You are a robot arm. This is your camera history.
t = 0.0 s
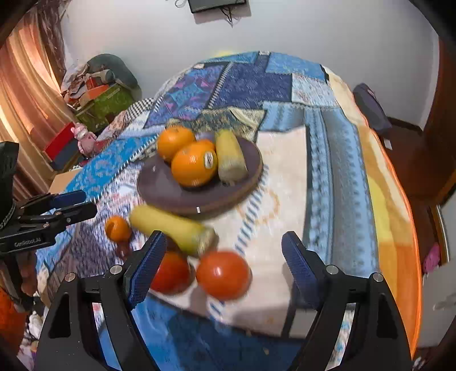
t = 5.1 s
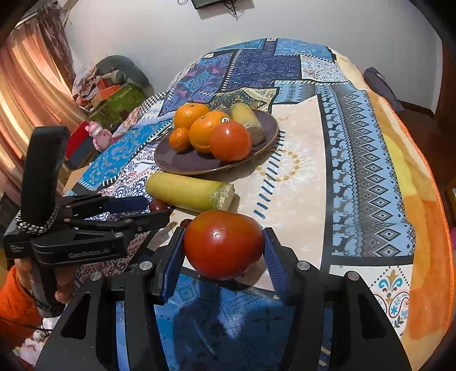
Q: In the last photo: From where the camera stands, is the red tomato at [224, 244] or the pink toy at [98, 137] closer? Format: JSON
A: {"result": "red tomato"}
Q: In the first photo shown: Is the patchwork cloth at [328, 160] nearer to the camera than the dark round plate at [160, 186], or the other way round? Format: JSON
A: {"result": "patchwork cloth"}
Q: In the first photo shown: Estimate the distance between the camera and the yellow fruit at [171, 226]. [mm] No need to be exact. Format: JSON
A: {"result_mm": 181}
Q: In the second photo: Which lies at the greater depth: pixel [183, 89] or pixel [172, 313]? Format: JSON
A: {"result": "pixel [183, 89]"}
